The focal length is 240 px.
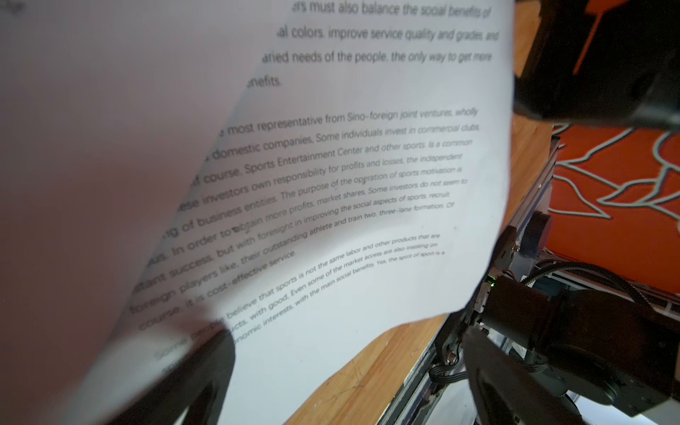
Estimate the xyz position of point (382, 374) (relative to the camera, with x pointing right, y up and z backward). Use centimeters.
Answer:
(3.0, -12.4, -18.7)

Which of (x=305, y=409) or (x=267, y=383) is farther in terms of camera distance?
(x=305, y=409)

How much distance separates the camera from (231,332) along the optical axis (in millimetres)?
92

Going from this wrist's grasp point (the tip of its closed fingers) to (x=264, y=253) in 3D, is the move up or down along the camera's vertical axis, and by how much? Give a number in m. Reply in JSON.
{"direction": "up", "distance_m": 0.033}

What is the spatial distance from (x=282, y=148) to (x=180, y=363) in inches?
3.14

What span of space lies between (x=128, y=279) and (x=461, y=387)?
1.421 ft

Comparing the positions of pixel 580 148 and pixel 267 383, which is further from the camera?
pixel 580 148

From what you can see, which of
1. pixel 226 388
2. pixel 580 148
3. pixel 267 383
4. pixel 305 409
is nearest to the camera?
pixel 226 388

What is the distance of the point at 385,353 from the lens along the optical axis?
0.593ft

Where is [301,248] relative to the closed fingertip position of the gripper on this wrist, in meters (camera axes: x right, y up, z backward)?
(-0.018, 0.033, -0.011)

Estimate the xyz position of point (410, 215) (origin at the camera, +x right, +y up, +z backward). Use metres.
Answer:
(0.038, -0.005, -0.135)

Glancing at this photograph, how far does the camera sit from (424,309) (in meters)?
0.199

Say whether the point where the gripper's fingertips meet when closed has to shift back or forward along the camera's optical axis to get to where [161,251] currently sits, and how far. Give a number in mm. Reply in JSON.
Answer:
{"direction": "back", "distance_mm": 23}

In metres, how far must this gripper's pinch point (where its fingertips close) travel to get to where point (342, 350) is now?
0.058

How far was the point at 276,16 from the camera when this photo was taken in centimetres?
7.0

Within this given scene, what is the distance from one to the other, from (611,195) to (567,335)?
1.096 feet

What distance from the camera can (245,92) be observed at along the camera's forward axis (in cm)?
7.4

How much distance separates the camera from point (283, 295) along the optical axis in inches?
4.13

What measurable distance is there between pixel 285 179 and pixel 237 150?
0.065 ft

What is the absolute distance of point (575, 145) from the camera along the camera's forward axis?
411 mm

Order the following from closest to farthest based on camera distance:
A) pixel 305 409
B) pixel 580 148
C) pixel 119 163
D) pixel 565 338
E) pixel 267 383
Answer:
1. pixel 119 163
2. pixel 267 383
3. pixel 305 409
4. pixel 565 338
5. pixel 580 148

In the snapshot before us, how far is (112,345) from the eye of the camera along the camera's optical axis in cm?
6.9

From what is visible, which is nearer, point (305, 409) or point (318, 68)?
point (318, 68)

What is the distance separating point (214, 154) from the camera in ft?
0.241

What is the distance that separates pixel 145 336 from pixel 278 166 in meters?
0.065

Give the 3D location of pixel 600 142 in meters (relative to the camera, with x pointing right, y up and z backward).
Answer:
(0.416, 0.095, -0.386)
